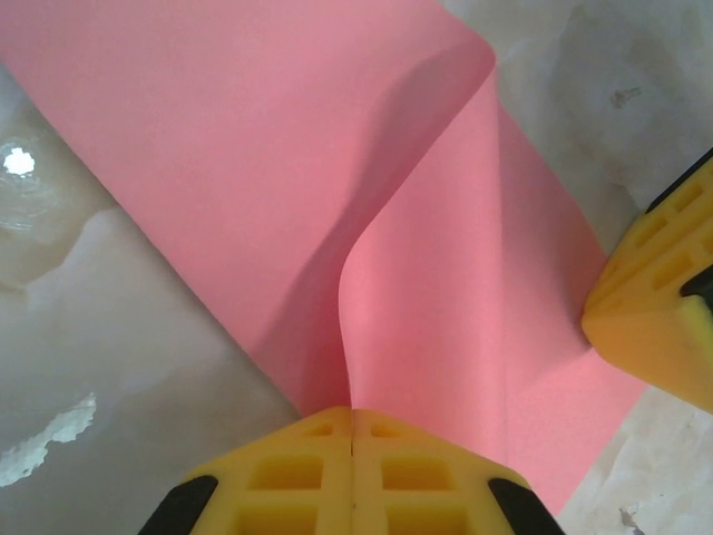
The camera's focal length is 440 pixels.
[request] The point at (371,454) closer than 20 cm to the lens? Yes or no?
[reply] yes
[request] Does the point at (516,357) fall at a range of less than 30 cm from the camera? Yes or no?
[reply] yes
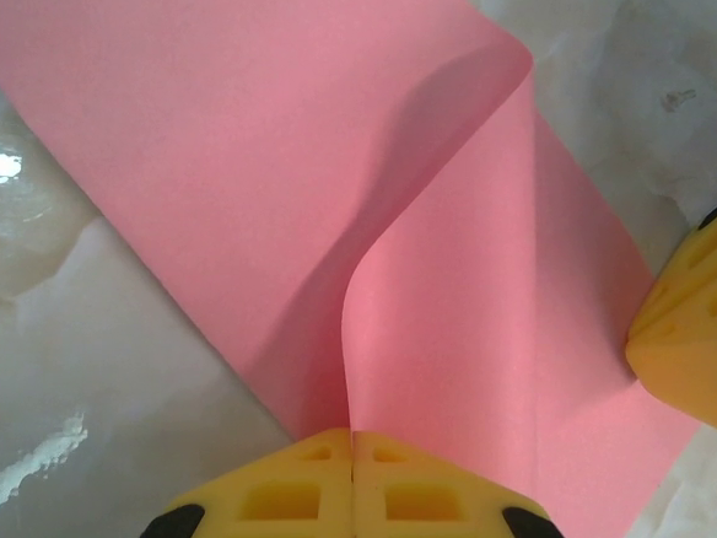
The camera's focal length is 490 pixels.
[request] The point at (580,141) closer than 7 cm to the lens? Yes or no?
[reply] no
[request] Does the point at (297,172) fall at a range of less than 21 cm from the camera? Yes or no?
[reply] yes
